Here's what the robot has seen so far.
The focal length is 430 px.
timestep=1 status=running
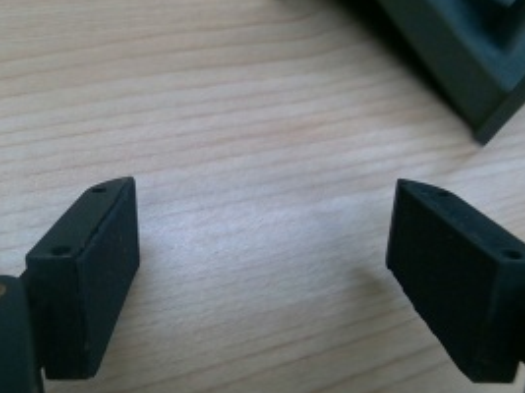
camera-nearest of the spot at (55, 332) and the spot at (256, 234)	spot at (55, 332)
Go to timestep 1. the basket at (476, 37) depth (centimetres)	13.0
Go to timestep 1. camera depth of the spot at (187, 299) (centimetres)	10.5
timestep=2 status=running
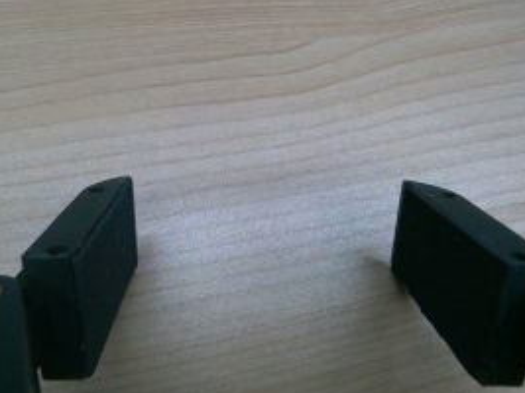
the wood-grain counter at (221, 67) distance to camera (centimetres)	13.9
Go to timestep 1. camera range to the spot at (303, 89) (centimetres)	14.2
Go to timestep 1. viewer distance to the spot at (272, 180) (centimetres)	12.5
